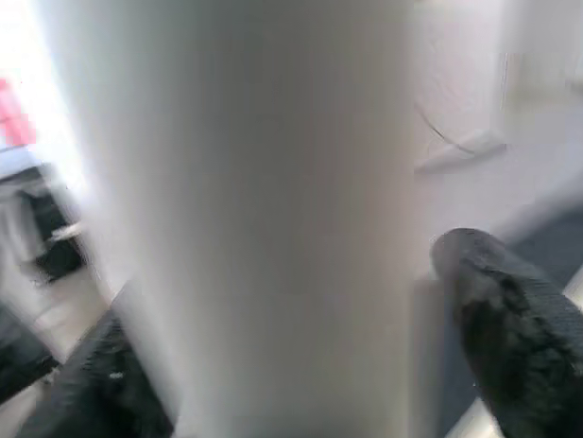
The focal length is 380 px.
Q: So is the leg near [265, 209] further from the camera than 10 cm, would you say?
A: No.
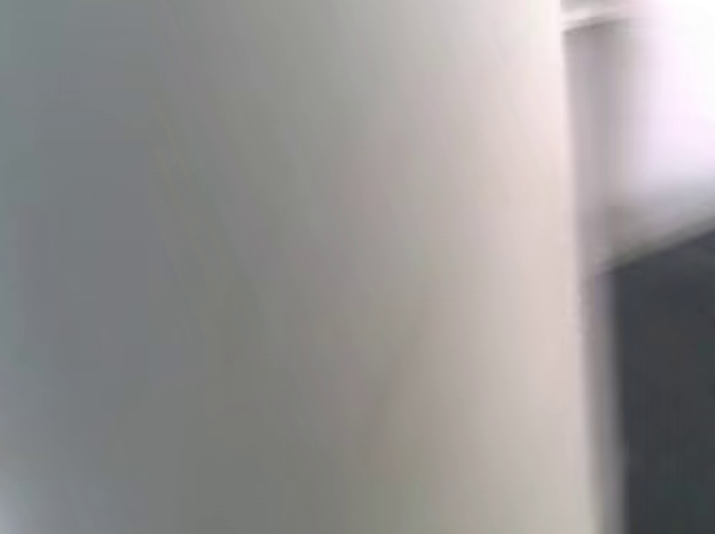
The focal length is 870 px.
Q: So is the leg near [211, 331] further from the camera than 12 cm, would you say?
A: No.
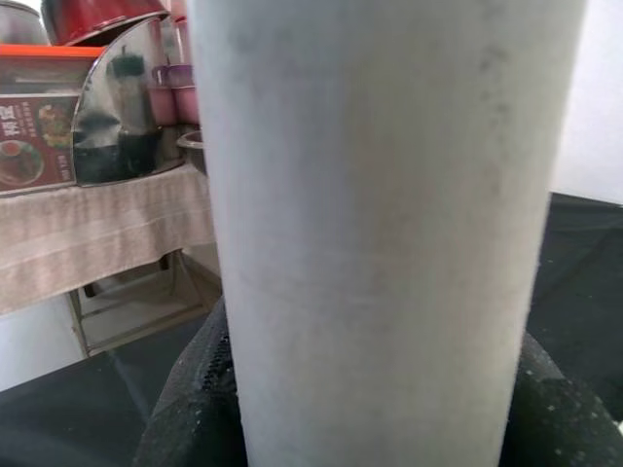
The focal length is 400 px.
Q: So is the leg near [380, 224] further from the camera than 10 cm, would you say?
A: No.
